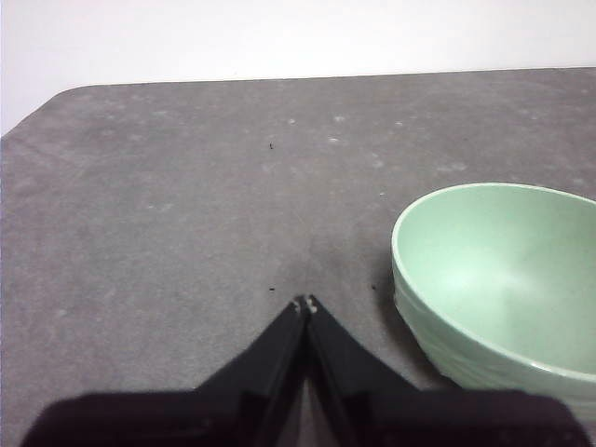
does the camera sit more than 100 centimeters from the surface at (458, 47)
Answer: no
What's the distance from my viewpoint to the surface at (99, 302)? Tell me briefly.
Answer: Around 30.1 centimeters.
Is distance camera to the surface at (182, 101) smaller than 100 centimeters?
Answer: yes
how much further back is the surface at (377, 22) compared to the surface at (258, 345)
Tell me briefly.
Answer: The gap is 63.1 centimeters.
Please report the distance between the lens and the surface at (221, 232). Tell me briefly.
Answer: About 36.9 centimeters.
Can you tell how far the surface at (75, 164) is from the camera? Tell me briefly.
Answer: I'd estimate 48.1 centimeters.
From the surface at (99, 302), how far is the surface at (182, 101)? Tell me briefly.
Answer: I get 44.5 centimeters.
